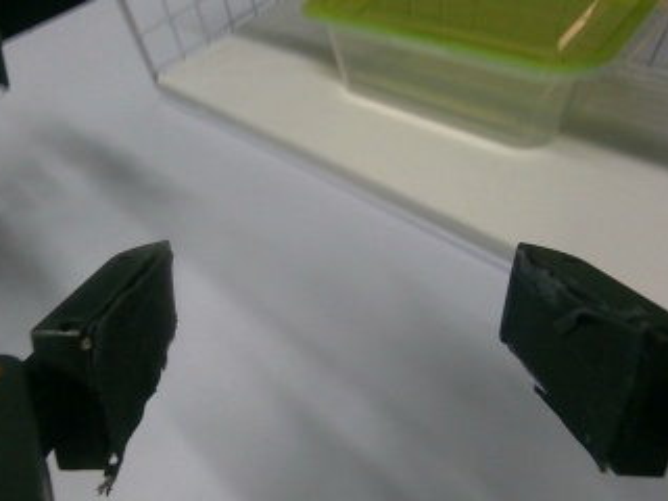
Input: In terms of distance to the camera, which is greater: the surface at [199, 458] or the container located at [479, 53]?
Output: The container located at [479, 53].
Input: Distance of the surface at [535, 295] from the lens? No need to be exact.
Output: 88 millimeters.
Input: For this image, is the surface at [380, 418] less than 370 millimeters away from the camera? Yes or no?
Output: Yes.
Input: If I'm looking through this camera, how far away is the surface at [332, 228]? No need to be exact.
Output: 229 millimeters.
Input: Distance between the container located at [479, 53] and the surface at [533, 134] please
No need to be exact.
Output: 54 millimeters.
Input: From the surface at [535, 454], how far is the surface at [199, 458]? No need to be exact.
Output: 117 millimeters.
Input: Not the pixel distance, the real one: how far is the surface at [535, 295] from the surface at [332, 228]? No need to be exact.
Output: 147 millimeters.
